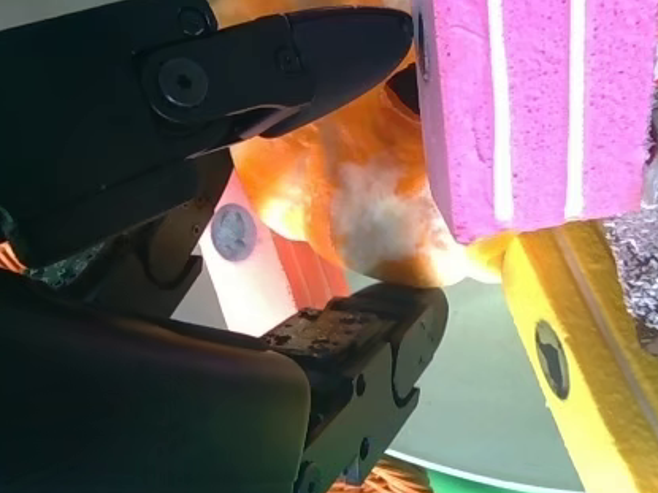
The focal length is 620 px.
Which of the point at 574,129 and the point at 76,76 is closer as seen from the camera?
the point at 76,76

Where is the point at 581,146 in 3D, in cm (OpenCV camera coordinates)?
(4.2, -1.7, 10.3)

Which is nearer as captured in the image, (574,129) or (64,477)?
(64,477)

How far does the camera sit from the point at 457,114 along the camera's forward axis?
101 millimetres

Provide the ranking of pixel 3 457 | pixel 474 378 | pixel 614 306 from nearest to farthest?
1. pixel 3 457
2. pixel 614 306
3. pixel 474 378

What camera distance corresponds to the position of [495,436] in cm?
19.6

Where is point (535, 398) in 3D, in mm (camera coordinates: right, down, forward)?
(65, 48, 195)

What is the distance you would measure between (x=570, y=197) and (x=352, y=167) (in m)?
0.051

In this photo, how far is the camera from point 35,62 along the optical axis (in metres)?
0.068

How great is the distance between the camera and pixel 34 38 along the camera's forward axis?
68 mm

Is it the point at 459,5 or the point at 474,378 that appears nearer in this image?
the point at 459,5

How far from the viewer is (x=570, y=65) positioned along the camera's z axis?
0.097 m

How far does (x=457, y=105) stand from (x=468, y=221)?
0.068 feet

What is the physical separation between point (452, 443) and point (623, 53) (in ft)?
0.463

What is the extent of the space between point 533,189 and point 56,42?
0.077 metres

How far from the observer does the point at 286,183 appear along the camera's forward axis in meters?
0.147

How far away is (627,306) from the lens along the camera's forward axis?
0.395 ft

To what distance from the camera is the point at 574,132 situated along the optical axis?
0.102 meters

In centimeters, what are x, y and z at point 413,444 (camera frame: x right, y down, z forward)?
(2.8, 6.5, 20.5)

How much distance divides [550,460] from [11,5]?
0.604ft

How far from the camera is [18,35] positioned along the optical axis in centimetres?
6.7

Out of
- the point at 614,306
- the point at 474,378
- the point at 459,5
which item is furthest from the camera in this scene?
the point at 474,378

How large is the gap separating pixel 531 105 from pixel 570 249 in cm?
4.9
